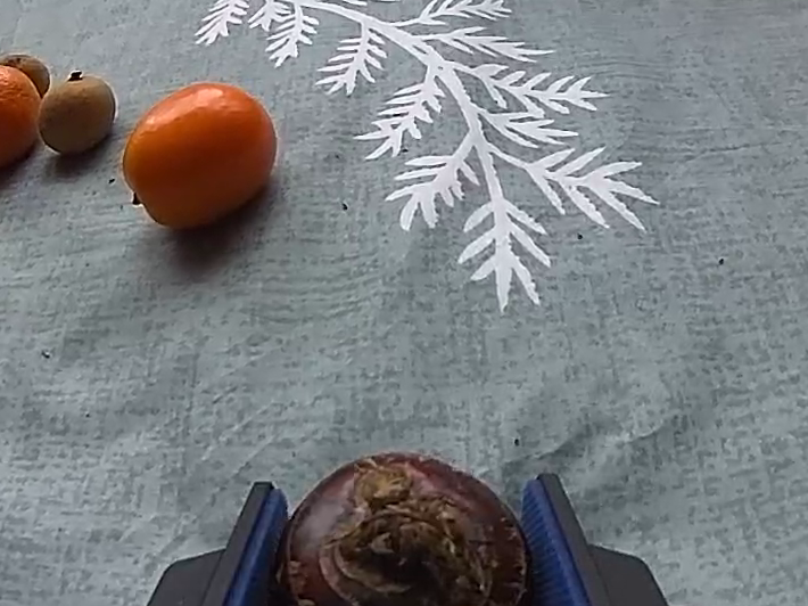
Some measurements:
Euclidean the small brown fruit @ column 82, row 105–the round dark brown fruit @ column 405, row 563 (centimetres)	18.8
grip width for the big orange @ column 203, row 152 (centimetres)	4.0
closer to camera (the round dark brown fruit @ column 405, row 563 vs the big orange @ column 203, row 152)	round dark brown fruit
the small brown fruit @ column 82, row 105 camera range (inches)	8.2
